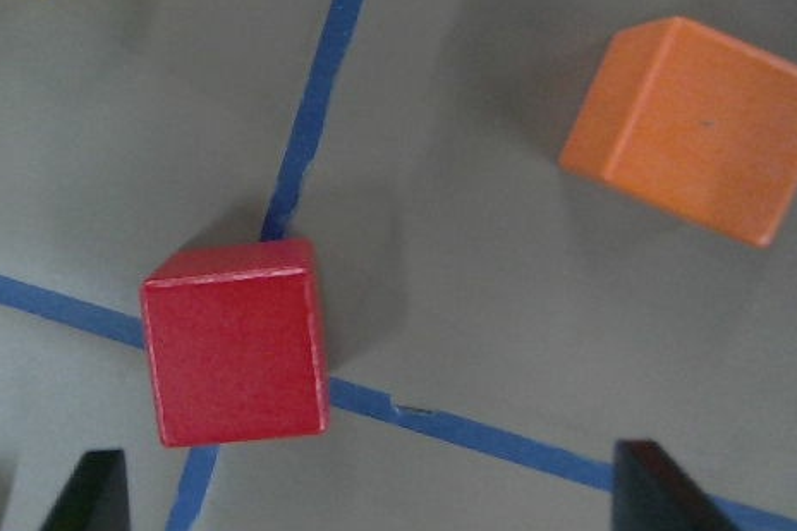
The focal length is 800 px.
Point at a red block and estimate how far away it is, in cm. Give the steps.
Pixel: (231, 313)
Endpoints: (224, 248), (245, 439)
Apparent span = √((245 - 224)² + (439 - 248)²) = 192 px
Real span ≈ 5.9 cm
Depth = focal length × real span / apparent span = 800 × 5.9 / 192 = 24.6 cm
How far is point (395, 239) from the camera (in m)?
0.270
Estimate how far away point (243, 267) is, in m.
0.230
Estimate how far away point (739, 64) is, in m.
0.213
